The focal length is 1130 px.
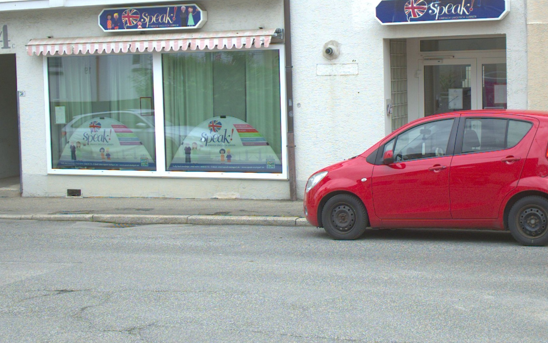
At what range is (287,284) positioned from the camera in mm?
11001

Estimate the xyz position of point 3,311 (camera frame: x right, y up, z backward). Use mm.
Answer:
(-2473, -1264, -10347)

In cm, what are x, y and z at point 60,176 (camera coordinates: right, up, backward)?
(-384, -9, -2037)

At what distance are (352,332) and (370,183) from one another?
5.23m

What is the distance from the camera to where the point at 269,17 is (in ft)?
59.9

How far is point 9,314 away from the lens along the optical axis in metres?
10.1

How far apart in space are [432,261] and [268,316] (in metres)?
3.30

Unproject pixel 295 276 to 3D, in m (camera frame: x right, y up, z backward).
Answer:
(0.21, -1.05, -11.40)

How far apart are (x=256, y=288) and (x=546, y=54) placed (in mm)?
7391

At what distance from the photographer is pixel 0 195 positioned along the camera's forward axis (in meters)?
21.5

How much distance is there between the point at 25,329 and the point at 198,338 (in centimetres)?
159

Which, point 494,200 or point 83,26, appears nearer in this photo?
point 494,200

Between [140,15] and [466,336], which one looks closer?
[466,336]

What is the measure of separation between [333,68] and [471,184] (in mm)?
5089

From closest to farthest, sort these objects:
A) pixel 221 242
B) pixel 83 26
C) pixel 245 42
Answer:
pixel 221 242
pixel 245 42
pixel 83 26

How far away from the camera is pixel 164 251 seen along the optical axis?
13.9 m

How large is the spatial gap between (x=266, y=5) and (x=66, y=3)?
3.65 m

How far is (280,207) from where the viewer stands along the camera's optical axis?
17901mm

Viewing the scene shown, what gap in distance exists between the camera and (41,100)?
67.1 ft

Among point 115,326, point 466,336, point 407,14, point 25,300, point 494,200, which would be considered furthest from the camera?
point 407,14

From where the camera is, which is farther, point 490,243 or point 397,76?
point 397,76

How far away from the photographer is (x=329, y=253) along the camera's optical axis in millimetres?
13091

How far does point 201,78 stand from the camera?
19.1m
